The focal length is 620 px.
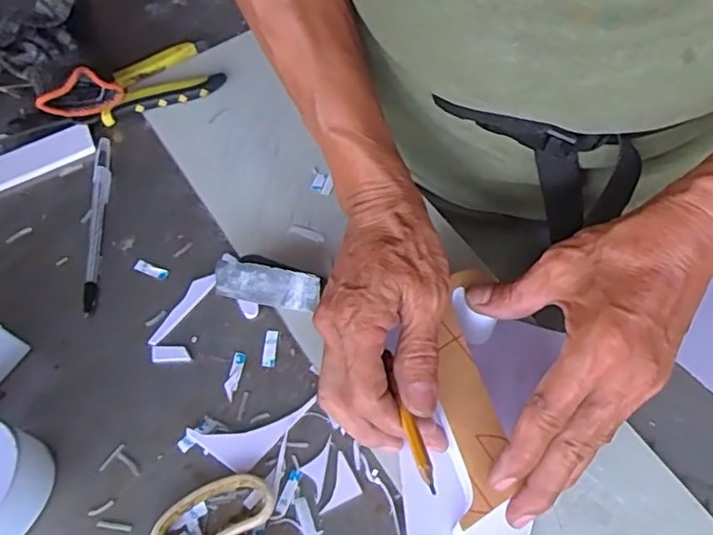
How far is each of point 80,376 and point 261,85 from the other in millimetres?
273

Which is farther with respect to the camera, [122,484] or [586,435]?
[122,484]

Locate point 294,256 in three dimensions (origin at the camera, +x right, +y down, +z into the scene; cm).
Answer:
(-4.4, -0.8, 44.4)

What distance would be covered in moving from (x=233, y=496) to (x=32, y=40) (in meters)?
0.385

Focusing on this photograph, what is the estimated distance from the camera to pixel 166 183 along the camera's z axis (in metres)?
0.487

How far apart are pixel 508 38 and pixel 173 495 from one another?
31.4 cm

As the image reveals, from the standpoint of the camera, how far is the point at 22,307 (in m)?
0.434

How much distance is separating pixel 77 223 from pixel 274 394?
0.670ft

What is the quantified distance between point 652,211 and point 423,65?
0.138 m

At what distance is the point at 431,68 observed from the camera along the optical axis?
1.054 feet

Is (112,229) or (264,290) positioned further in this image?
(112,229)

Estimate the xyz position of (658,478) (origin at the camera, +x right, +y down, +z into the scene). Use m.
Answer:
(0.181, 0.126, 0.360)

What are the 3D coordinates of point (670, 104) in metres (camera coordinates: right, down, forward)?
(0.153, -0.079, 0.296)

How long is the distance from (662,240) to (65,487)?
364 millimetres

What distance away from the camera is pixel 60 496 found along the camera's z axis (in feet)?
1.230

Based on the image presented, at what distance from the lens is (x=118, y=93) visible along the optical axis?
500mm

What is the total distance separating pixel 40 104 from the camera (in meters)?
0.479

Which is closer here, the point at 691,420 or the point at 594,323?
the point at 594,323

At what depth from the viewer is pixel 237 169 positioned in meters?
0.486

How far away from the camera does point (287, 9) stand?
34.9 cm

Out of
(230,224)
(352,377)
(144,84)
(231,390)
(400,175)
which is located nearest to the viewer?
(352,377)

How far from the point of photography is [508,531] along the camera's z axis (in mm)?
346

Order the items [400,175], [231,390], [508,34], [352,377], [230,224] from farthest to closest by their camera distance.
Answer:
1. [230,224]
2. [231,390]
3. [400,175]
4. [352,377]
5. [508,34]
